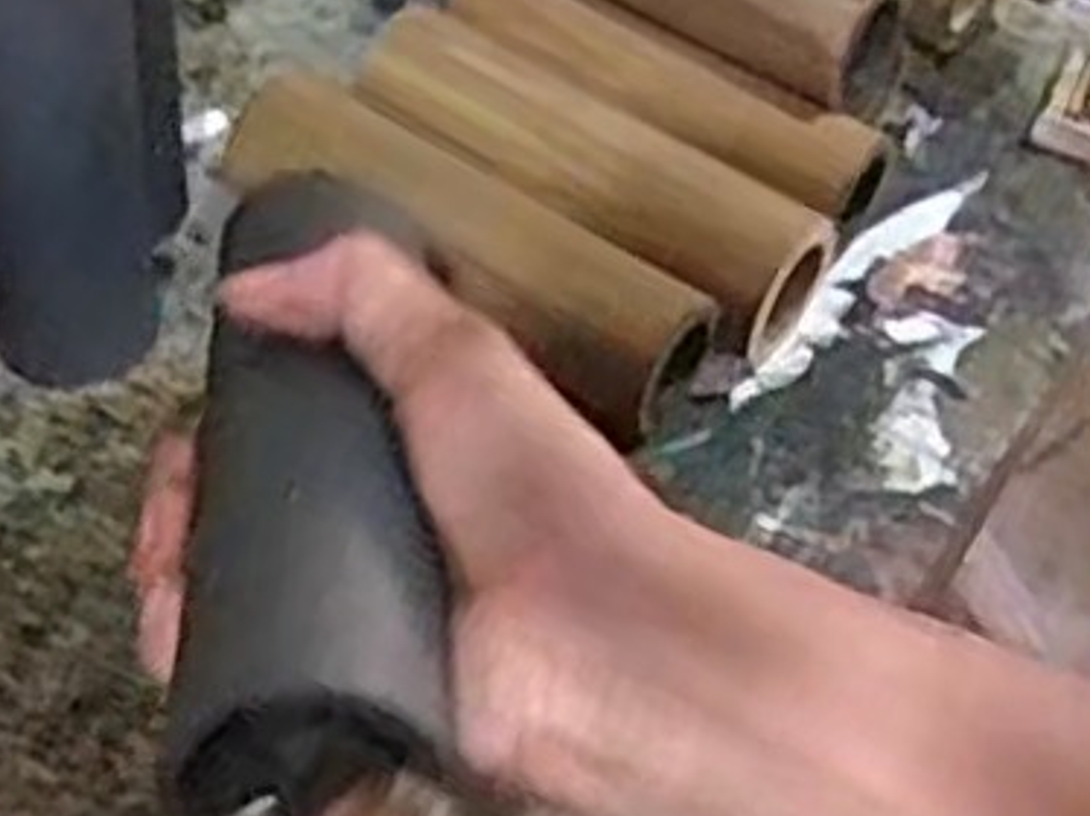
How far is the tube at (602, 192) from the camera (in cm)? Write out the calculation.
Edges: (369, 50), (808, 301)
Physical size ≈ 18.2 cm
Apparent size = √((808 − 369)² + (301 − 50)²) = 506 px
Focal length ≈ 1800 px
Distance = focal length × physical size / apparent size = 1800 × 18.2 / 506 = 64.7 cm
